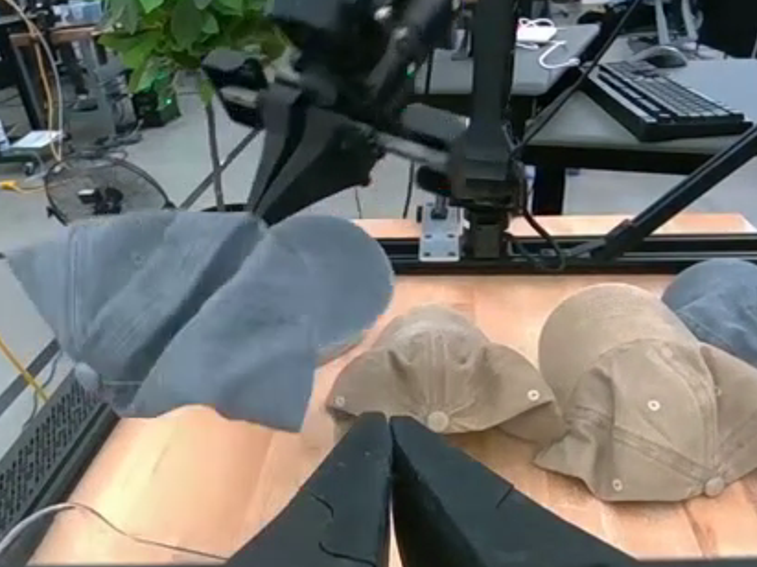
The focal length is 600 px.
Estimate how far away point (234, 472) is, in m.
0.518
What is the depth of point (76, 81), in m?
4.637
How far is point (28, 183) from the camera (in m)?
4.021
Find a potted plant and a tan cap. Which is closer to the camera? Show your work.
Potted plant: pixel (174, 24), depth: about 51.6 cm
Tan cap: pixel (680, 416), depth: about 44.2 cm
Depths: 44.2 < 51.6
Answer: tan cap
